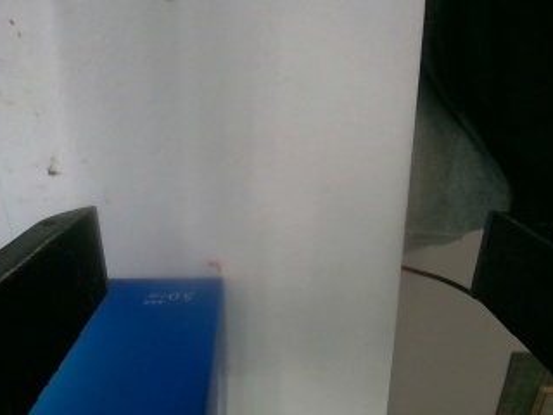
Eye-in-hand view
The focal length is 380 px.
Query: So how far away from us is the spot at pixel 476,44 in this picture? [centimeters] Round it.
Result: around 33 cm
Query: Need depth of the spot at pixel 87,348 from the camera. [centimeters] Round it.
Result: around 21 cm
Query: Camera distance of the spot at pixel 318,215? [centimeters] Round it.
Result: around 28 cm
